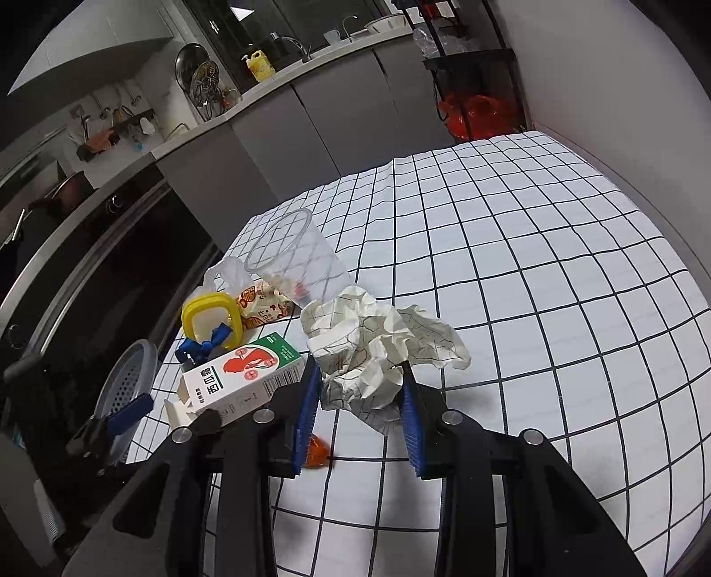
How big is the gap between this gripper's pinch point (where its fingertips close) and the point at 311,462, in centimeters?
8.3

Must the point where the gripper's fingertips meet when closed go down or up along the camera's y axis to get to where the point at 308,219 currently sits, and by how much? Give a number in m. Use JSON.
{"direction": "up", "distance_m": 0.097}

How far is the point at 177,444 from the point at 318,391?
5.9cm

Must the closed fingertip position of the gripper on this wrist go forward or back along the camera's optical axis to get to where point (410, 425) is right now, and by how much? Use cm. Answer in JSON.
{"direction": "back", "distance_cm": 4.7}

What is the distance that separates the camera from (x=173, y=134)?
1107 mm

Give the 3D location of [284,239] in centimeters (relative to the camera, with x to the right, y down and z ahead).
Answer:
(-6.4, -5.6, 23.2)

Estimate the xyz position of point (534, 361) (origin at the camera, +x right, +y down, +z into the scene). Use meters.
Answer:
(0.119, 0.040, 0.153)

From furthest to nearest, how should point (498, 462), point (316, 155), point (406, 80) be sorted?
point (316, 155)
point (406, 80)
point (498, 462)

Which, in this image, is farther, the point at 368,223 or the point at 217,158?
the point at 217,158

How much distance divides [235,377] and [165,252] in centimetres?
71.7

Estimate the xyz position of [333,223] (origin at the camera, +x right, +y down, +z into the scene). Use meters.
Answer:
(-0.037, -0.119, 0.399)

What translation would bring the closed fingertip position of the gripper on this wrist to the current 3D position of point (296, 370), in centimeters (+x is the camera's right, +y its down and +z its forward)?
(-5.0, 1.8, 8.3)

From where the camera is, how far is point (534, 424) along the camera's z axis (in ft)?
0.418

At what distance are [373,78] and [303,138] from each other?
1.324ft

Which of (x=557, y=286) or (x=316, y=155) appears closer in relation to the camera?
(x=557, y=286)

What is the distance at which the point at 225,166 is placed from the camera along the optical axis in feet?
3.078

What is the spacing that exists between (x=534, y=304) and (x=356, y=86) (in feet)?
3.511

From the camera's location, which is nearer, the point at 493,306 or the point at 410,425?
the point at 410,425

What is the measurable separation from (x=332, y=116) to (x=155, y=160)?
0.708 m

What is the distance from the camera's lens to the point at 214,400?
0.173m

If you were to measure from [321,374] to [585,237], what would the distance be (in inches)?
10.48

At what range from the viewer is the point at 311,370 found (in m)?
0.104

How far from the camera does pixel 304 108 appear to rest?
907 mm

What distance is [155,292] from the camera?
629mm

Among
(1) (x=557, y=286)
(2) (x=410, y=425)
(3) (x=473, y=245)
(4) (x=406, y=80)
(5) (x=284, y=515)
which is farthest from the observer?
(4) (x=406, y=80)

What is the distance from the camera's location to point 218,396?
176 mm

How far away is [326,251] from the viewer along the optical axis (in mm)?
210
